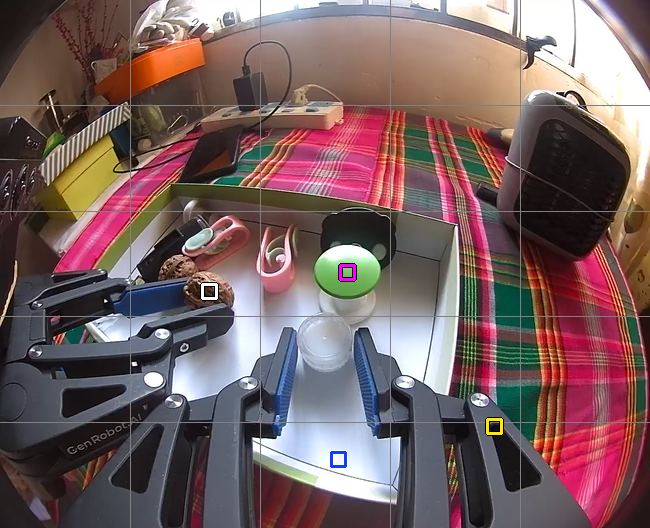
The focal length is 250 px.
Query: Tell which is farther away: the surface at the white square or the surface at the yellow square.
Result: The surface at the white square lies farther out.
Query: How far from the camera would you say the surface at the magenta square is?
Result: Roughly 0.122 metres.
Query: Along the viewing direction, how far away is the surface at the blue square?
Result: Roughly 0.095 metres from the viewpoint.
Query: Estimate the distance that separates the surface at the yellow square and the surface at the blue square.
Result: Just about 0.076 metres.
